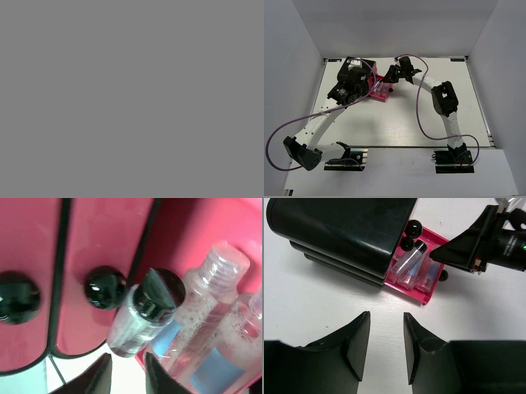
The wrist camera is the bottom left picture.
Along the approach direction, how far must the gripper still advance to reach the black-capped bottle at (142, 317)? The black-capped bottle at (142, 317) is 2.7 centimeters ahead.
